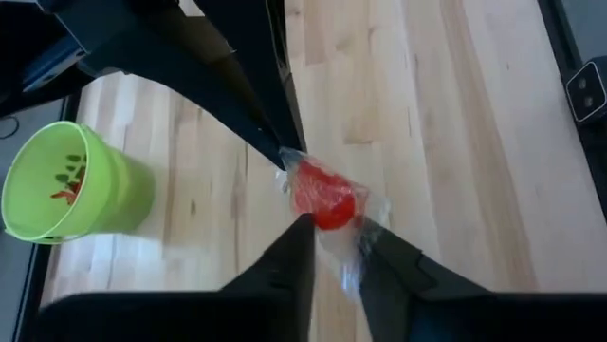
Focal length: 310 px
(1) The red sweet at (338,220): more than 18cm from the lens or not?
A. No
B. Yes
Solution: A.
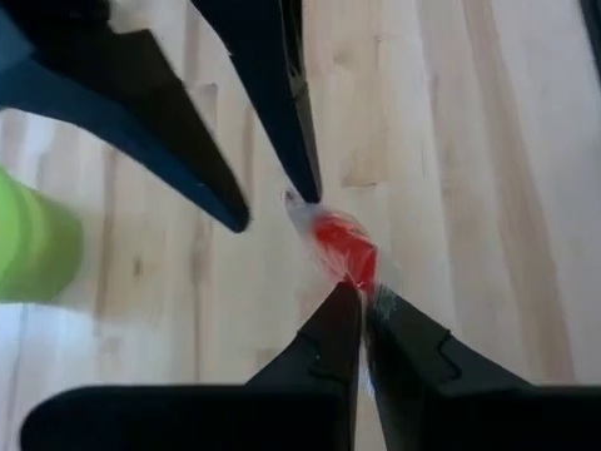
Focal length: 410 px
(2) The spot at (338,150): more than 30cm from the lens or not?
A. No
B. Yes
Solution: B.
